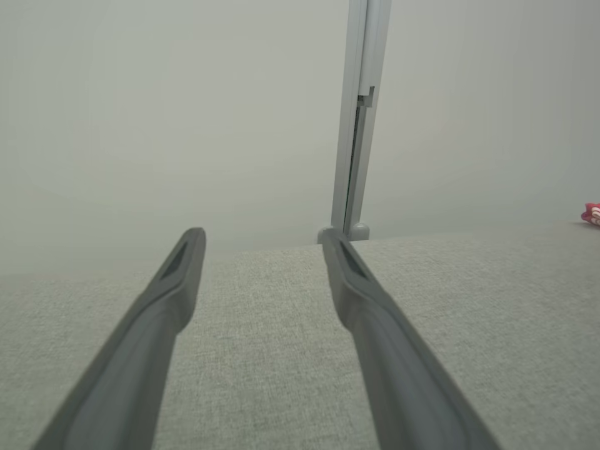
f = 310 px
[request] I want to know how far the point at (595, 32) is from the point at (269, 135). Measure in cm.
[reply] Best guess: 65.3cm.
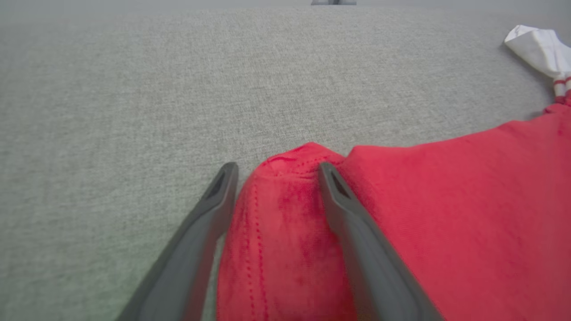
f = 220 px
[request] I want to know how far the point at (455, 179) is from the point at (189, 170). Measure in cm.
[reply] Best guess: 12.9cm.
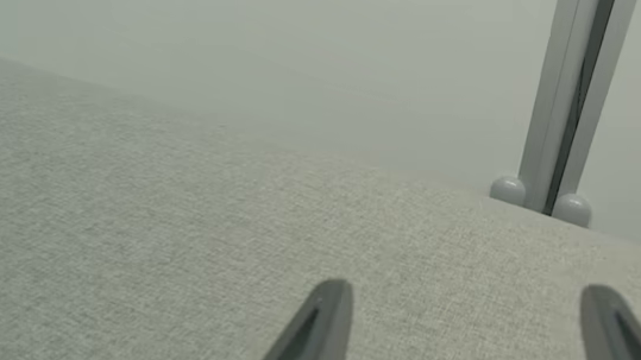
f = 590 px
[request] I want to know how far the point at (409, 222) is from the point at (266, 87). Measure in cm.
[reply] Best guess: 46.3cm.
